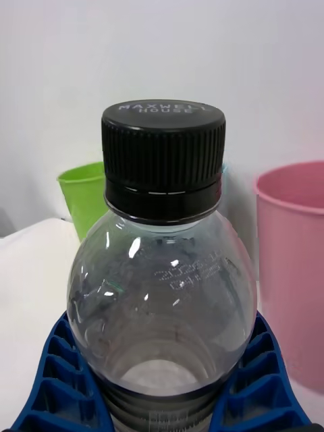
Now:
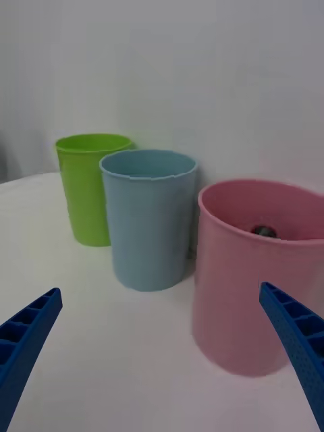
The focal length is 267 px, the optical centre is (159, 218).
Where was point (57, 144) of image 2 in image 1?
[58, 178]
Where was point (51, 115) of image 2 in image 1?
[40, 157]
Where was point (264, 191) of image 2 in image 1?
[311, 173]
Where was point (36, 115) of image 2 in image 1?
[23, 162]
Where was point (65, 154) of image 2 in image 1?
[72, 186]
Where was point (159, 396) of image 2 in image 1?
out of view
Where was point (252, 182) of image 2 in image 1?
[295, 166]
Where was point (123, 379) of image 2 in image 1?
out of view
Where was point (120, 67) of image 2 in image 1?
[111, 87]
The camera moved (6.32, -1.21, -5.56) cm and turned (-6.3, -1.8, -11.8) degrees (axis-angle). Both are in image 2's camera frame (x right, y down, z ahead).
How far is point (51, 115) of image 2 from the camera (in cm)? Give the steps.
Match in image 1: (40, 157)
Lens distortion: small
Corrected for the turn = (40, 157) rotated by (6.3, 1.8, 11.8) degrees = (64, 103)
Disparity in x = 64 - 51 = 13 px
Pixels from centre = 64 - 159 = -95 px
Depth = (focal length × move right - pixels from centre × move ahead) / disparity = (267 × 6.32 - (-95) × (-5.56)) / 13 = (1687.44 - 528.2) / 13 = 1159.24 / 13 = 89.2 cm
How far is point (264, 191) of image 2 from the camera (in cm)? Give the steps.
Match in image 1: (311, 173)
Lens distortion: small
Corrected for the turn = (311, 173) rotated by (6.3, 1.8, 11.8) degrees = (335, 176)
Disparity in x = 335 - 264 = 71 px
Pixels from centre = 335 - 159 = 176 px
Depth = (focal length × move right - pixels from centre × move ahead) / disparity = (267 × 6.32 - 176 × (-5.56)) / 71 = (1687.44 - (-978.56)) / 71 = 2666 / 71 = 37.5 cm
